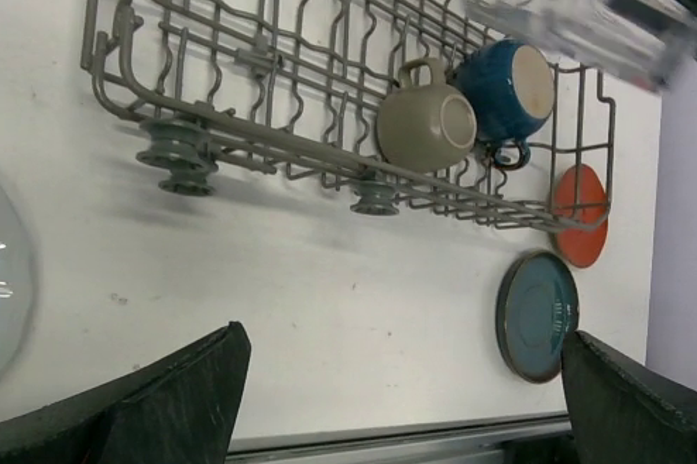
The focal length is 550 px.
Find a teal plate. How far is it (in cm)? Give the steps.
Location: (538, 292)
Endpoints: (536, 251), (536, 382)
Size in the image = 382 - 251 = 131 px
Real size ≈ 13.9 cm
Depth = focal length · real size / size in the image = 550 · 13.9 / 131 = 58.4 cm
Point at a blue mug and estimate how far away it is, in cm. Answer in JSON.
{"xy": [504, 79], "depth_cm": 43.8}
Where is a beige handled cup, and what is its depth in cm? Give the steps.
Location: (425, 121)
Endpoints: (379, 147), (461, 94)
Size in the image = √((461 - 379)² + (147 - 94)²) = 98 px
Real size ≈ 7.2 cm
Depth = focal length · real size / size in the image = 550 · 7.2 / 98 = 40.4 cm
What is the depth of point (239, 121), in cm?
25.6
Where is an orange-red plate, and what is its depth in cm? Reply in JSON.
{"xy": [579, 248], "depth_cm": 63.8}
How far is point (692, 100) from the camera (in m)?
0.848
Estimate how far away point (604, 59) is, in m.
0.216
